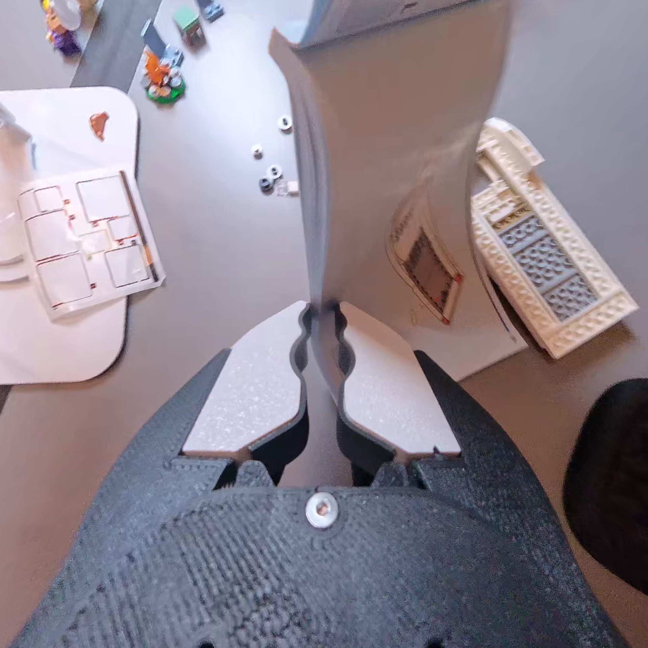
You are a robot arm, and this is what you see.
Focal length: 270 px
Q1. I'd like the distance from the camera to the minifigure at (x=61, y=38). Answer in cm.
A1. It's 21.5 cm away.

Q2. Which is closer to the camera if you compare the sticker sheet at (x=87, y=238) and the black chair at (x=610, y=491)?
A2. Pretty sure it's the black chair.

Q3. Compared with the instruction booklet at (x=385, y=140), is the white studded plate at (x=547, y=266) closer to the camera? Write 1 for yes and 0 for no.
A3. 0

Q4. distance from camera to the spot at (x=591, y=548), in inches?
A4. Close to 6.4 in.

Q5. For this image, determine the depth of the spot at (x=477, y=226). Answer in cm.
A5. Roughly 19.0 cm from the viewpoint.

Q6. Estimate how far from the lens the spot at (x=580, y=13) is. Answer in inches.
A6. I'd estimate 8.6 in.

